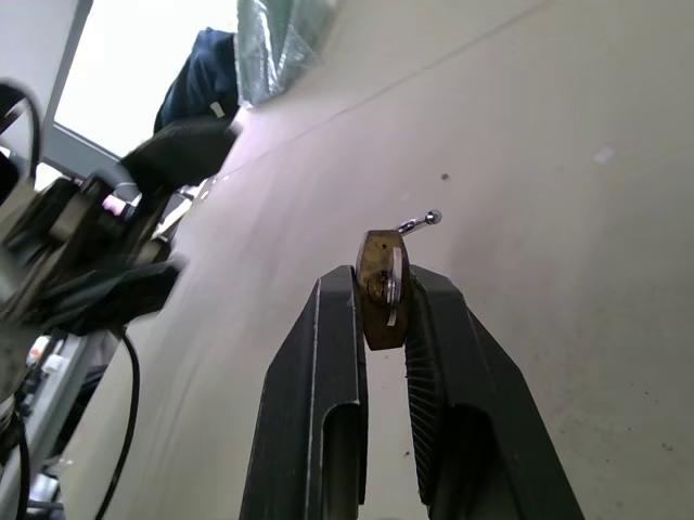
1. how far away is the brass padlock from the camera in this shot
9.0 cm.
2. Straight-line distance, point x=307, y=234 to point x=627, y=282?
19.4 cm.
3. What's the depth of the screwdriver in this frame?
Not in the image.
